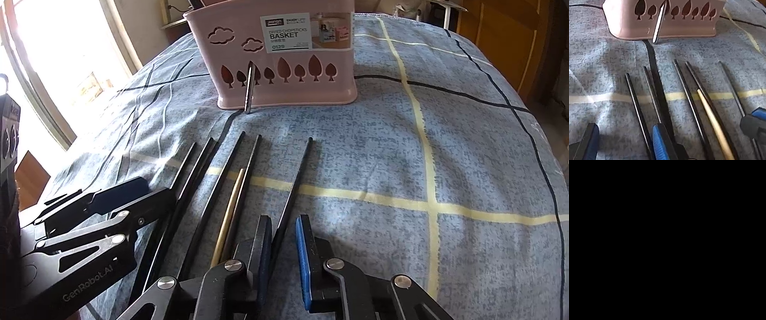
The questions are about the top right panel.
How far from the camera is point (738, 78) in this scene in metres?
0.196

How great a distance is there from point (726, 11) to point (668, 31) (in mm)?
169

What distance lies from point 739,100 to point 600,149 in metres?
0.135

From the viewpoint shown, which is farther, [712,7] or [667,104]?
[712,7]

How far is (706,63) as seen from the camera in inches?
7.80

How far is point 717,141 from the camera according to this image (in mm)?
138

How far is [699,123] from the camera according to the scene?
0.465ft

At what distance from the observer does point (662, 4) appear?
18.5 centimetres

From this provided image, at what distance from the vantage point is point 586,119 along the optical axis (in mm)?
120

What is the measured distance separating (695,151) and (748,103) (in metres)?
0.082

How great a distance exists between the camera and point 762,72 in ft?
0.708

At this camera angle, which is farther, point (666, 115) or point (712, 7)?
point (712, 7)

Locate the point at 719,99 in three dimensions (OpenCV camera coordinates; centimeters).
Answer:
(4.9, 1.8, 16.8)

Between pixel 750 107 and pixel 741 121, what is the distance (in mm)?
32

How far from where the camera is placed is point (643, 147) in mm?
120

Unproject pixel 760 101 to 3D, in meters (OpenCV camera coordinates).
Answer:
(0.102, 0.022, 0.181)

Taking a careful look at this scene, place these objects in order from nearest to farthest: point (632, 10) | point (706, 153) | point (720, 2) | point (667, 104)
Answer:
point (706, 153) < point (667, 104) < point (632, 10) < point (720, 2)

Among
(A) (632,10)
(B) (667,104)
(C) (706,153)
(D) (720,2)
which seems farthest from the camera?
(D) (720,2)

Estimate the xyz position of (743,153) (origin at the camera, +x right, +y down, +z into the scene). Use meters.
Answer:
(0.066, 0.060, 0.136)

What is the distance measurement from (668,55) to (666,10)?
51mm

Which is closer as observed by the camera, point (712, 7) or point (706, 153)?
point (706, 153)

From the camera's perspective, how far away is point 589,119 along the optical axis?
12.1 cm

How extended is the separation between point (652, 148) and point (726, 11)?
11.27 inches
